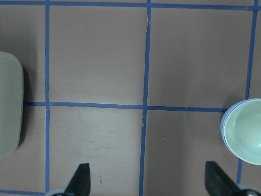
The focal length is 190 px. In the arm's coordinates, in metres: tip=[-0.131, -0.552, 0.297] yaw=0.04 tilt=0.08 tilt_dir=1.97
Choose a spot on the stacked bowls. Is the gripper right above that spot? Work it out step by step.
Stacked bowls: at (247, 136)
Going straight down, the gripper lands at: (141, 117)
Error right in the picture ~ 0.248 m
Error up in the picture ~ -0.050 m
Picture right, in the arm's axes = (cos(yaw), sin(yaw)) = (cos(0.04), sin(0.04)) = (0.999, 0.040)
Picture up, in the arm's axes = (-sin(yaw), cos(yaw)) = (-0.040, 0.999)
Move = error right * picture right + error up * picture up = 0.248 * (0.999, 0.040) + (-0.050) * (-0.040, 0.999) = (0.250, -0.040) m
New position = tip + move = (-0.131, -0.552) + (0.250, -0.040) = (0.119, -0.592) m
Distance to move = sqrt(0.250**2 + (-0.040)**2) = 0.253 m
Lined up (within 0.02 m)? 0.253 >= 0.02, so no
